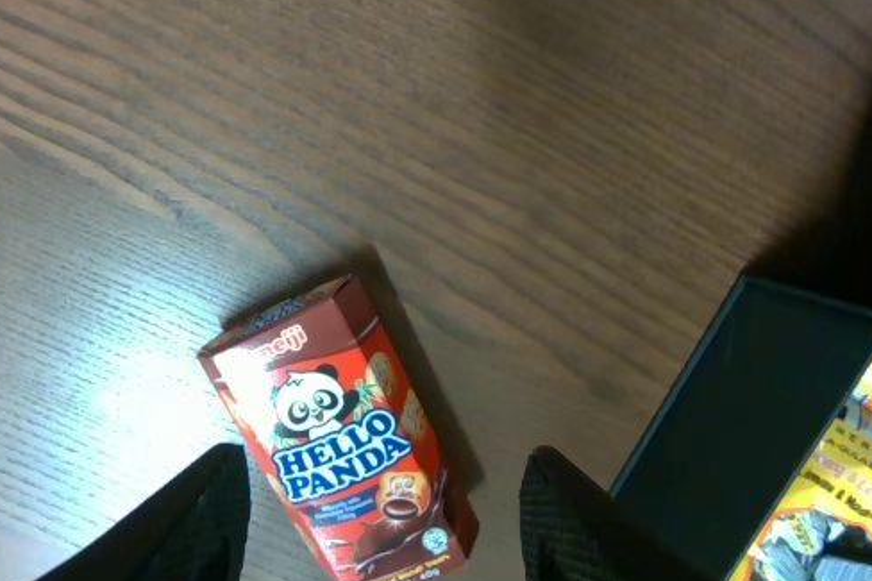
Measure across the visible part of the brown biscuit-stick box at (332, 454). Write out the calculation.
Actual size ≈ 7.5 cm
Endpoints: (271, 487), (421, 407)
Size in pixels = sqrt((421 - 271)^2 + (487 - 407)^2) = 170 px
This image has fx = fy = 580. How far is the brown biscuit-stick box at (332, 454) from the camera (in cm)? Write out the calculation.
Depth = focal length * actual size / size in pixels = 580 * 7.5 / 170 = 25.6 cm
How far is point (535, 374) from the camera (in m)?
0.292
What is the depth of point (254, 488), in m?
0.295
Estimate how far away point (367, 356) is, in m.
0.244
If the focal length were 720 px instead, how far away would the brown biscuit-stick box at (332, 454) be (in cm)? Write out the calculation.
Depth = focal length * actual size / size in pixels = 720 * 7.5 / 170 = 31.8 cm
